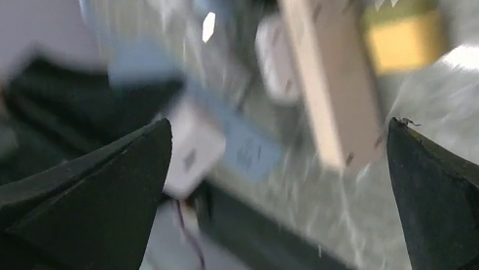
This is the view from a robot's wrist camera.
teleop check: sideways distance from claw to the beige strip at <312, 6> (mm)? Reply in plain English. For the fingers to line up with the beige strip at <312, 6>, the hand should shift 20 millimetres right.
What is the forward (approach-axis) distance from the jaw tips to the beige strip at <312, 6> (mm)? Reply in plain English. In the pointing direction, the distance still to close between the jaws and the beige strip at <312, 6> is 137 millimetres.
